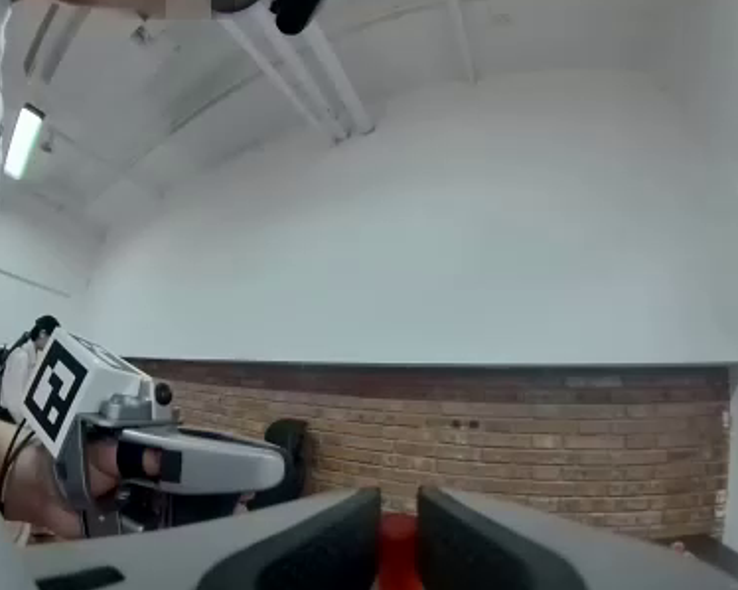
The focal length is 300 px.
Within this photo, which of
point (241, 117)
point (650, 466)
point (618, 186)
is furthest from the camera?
point (241, 117)

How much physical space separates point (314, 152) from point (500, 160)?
1.171 meters

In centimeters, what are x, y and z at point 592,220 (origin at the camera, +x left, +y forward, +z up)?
(-87.4, 100.6, 33.0)

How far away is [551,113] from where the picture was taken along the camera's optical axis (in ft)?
4.186

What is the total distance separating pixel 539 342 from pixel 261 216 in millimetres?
1734

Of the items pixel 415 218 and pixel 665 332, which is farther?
pixel 415 218

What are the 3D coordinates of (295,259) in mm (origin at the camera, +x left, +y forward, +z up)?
(394, 1598, 193)

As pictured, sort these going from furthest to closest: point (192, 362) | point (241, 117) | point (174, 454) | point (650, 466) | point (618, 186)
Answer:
1. point (241, 117)
2. point (192, 362)
3. point (618, 186)
4. point (650, 466)
5. point (174, 454)

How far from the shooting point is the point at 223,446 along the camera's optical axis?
0.534 ft

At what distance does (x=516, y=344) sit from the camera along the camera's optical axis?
97.1 centimetres

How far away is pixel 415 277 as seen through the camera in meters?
1.245

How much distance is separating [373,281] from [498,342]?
0.594 meters

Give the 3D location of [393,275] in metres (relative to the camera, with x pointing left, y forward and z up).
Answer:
(-0.106, 1.294, 0.087)

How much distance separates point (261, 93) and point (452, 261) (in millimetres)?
1879

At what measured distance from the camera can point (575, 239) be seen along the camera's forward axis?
1011mm

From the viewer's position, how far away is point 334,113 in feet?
5.562

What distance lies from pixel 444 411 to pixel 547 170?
1.141 meters

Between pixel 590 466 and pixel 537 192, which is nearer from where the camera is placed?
pixel 590 466

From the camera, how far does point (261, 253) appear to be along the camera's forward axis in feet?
5.737

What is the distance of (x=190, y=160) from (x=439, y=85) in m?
2.246

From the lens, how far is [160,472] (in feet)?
0.478

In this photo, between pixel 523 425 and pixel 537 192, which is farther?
pixel 537 192

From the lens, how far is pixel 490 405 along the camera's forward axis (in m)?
1.045
